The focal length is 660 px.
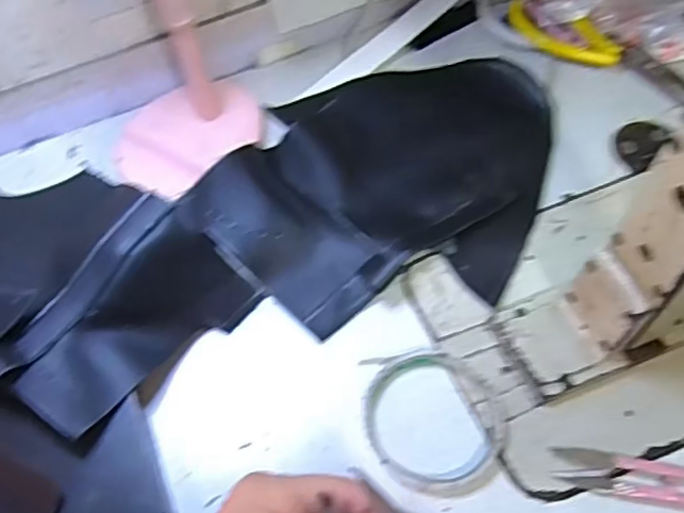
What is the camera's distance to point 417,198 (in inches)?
19.95

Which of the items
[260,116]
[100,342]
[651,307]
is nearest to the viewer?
[651,307]

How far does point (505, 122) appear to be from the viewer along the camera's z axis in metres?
0.533

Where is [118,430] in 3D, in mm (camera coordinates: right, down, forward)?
(-138, 108, 392)

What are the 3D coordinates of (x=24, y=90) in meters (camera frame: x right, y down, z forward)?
(-0.261, -0.135, 0.534)

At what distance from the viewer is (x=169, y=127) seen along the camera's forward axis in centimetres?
52.2

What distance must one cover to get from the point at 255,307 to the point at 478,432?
17.1 centimetres

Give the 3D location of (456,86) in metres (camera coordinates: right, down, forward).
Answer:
(0.091, -0.136, 0.561)

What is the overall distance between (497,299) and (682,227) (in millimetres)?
144

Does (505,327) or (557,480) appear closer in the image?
(557,480)

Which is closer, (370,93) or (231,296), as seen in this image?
(231,296)

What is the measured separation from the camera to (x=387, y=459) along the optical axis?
40.0cm

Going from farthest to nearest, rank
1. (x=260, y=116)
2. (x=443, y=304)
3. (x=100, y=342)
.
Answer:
1. (x=260, y=116)
2. (x=443, y=304)
3. (x=100, y=342)

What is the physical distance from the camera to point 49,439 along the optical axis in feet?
1.248

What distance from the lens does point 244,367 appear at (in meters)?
0.443

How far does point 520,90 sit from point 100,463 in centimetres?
41.5

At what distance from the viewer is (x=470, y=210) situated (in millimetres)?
496

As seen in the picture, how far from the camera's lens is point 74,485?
1.221 feet

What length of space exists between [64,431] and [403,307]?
233mm

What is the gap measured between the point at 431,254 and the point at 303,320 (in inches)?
4.03

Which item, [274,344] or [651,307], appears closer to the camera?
[651,307]

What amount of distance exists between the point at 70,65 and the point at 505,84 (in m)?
0.350

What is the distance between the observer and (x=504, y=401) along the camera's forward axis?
1.368 ft
